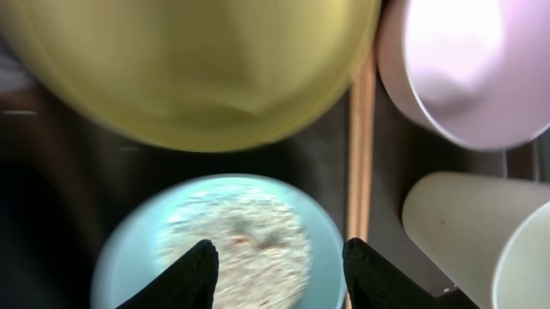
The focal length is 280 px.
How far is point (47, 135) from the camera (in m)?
0.152
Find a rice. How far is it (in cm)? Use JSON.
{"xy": [237, 215], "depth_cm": 17.2}
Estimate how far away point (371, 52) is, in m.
0.178
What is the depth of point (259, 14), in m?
0.162
